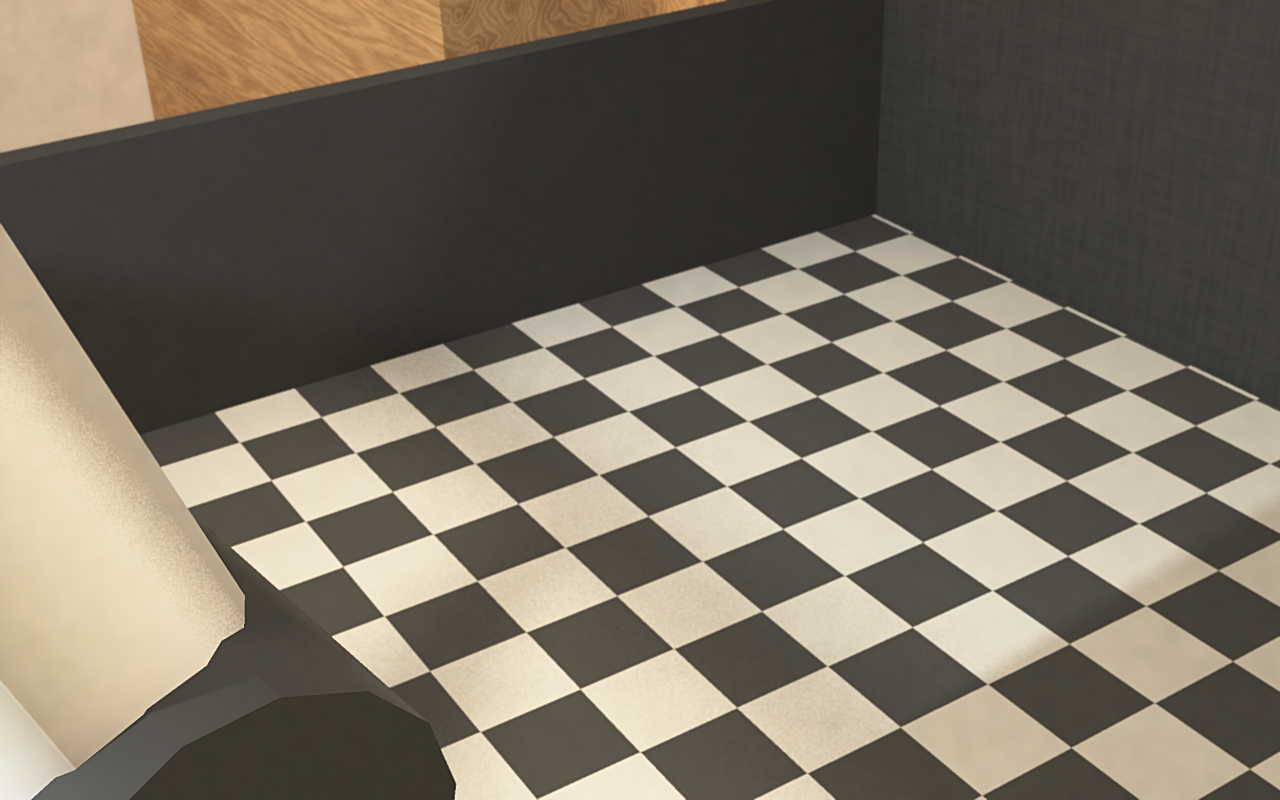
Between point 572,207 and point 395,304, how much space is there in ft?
0.421

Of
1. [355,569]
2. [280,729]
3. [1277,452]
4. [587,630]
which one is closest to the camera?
[280,729]

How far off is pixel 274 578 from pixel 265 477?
96 millimetres

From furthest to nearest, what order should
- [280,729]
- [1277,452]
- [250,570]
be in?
[1277,452] → [250,570] → [280,729]

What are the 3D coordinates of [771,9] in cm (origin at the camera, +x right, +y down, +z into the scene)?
(8.4, -24.9, 101.0)

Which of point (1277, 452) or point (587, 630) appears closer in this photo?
point (587, 630)

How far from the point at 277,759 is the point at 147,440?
59.7 cm

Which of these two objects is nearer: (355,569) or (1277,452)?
(355,569)

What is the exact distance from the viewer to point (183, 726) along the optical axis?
1.030 feet

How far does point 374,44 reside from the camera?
119.3 centimetres

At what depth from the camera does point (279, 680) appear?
32.8 cm

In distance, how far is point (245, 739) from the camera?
0.319m

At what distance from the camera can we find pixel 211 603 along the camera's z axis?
33.6cm

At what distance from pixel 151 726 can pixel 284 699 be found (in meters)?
0.026

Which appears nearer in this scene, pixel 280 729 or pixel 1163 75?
pixel 280 729

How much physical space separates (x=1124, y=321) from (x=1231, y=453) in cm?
14.4

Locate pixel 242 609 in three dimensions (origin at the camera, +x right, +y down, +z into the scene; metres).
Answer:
(-0.089, 0.047, 0.354)

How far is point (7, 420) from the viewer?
281mm

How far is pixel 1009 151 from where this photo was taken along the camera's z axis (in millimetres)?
998

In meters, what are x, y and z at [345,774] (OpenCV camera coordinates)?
(-0.063, 0.080, 0.340)

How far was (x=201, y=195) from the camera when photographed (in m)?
0.855

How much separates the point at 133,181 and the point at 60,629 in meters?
0.576

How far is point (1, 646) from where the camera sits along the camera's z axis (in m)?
0.294
